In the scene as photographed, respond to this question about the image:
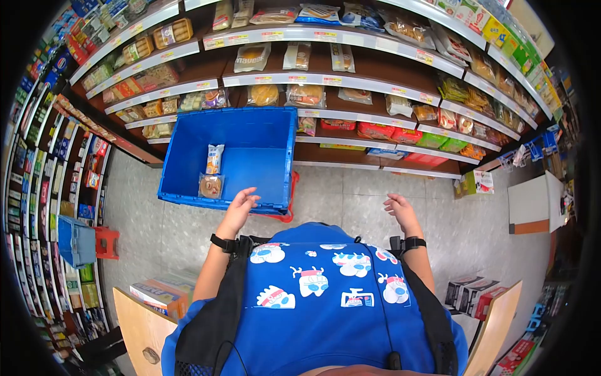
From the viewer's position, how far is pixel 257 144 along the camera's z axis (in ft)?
3.431

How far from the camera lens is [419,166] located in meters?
1.302

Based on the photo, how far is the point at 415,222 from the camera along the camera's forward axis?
453mm

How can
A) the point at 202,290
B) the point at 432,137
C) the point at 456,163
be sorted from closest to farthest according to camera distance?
the point at 202,290
the point at 432,137
the point at 456,163

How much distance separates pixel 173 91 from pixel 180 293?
3.544 feet

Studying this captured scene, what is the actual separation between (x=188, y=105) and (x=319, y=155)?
2.996 ft

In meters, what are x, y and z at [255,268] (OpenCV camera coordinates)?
(-0.058, 0.121, 0.264)

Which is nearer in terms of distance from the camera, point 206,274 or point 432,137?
point 206,274

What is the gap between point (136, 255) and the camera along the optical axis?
1.413 metres

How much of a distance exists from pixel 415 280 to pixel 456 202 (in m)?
1.655

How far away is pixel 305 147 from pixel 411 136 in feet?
2.289

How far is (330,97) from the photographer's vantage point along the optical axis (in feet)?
2.614

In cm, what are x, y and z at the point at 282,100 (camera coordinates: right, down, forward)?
(-5.9, -39.8, 81.7)

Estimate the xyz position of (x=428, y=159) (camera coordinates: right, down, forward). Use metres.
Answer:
(0.988, -0.208, 1.166)

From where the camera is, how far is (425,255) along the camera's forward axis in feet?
1.314

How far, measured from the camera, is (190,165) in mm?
972

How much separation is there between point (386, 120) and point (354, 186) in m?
0.699

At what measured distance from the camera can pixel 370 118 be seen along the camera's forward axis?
2.639 ft

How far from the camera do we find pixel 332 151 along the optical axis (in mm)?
1352

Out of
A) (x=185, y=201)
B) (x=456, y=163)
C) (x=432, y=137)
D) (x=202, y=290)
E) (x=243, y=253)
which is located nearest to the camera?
(x=243, y=253)

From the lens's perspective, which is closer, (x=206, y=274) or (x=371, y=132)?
(x=206, y=274)

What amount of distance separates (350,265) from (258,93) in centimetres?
76.3

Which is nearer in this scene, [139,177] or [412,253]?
[412,253]
